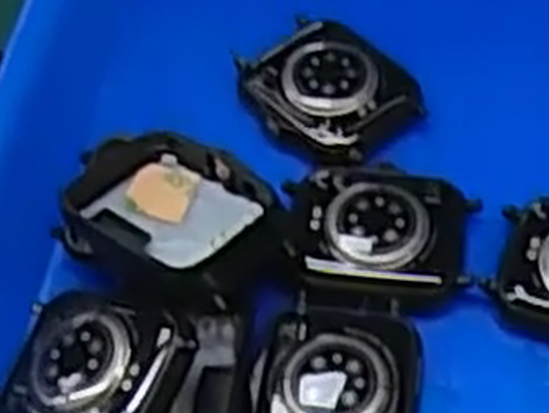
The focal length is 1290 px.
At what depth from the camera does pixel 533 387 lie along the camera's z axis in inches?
11.44

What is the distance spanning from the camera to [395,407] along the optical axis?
28.1cm

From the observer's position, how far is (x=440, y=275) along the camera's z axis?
303 millimetres

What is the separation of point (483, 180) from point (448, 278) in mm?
32

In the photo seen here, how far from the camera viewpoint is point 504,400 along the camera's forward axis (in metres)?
0.289

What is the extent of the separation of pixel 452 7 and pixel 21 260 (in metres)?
0.141

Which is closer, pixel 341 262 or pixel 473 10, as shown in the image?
pixel 341 262

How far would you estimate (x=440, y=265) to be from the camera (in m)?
0.305

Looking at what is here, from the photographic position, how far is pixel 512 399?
0.949 ft

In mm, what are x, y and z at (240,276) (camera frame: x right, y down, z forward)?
(-8, 16, 287)

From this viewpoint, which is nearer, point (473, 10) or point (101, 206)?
point (101, 206)

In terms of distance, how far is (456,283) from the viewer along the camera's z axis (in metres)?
0.303

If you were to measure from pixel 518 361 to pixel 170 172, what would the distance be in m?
0.094

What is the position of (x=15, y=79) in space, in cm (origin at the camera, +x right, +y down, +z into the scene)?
(-6.4, -3.1, 32.2)

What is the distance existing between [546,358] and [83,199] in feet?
0.370

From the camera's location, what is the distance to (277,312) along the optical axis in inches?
11.87

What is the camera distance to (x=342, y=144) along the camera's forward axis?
0.326m

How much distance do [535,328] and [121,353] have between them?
96 millimetres

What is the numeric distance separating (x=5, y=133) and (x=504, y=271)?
124 mm

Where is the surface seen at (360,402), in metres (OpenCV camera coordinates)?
(0.019, 0.043, 0.280)
